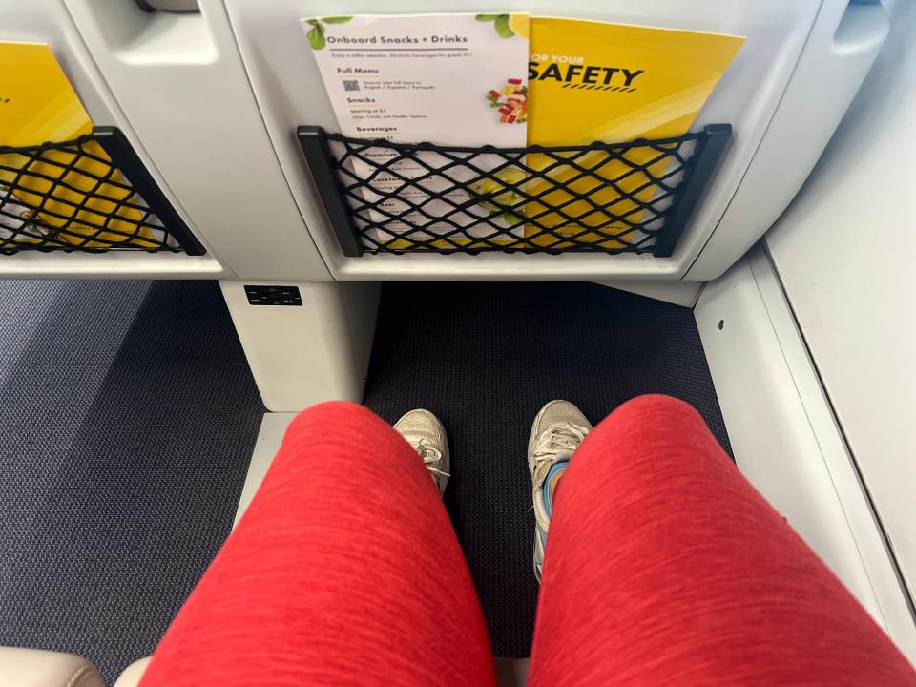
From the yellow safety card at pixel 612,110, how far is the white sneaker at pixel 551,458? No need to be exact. Approximately 46 centimetres.
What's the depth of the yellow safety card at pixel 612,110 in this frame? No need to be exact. Estimated at 59 centimetres.
